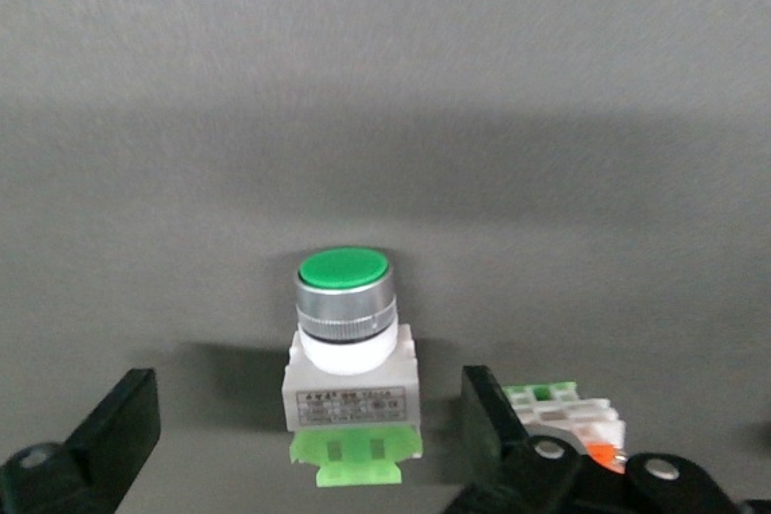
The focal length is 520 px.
With the gripper as reference, the green block at pixel (x=350, y=455) sits to the right.
